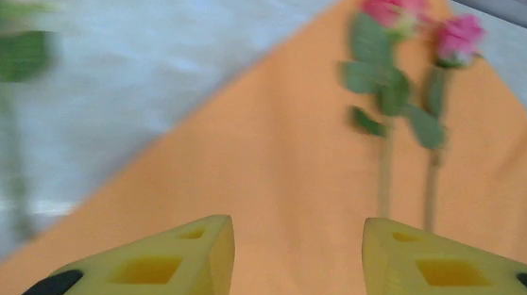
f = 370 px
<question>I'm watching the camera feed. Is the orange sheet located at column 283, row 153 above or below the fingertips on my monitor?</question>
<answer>above</answer>
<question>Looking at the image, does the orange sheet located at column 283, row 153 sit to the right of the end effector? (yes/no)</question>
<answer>no</answer>
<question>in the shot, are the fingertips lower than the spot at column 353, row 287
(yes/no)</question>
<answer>no</answer>
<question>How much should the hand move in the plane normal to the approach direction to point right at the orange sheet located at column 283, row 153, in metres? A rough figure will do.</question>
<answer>left by 0.01 metres, down by 0.13 metres</answer>
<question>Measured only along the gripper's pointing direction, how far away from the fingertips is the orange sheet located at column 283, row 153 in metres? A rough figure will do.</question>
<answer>0.22 metres</answer>
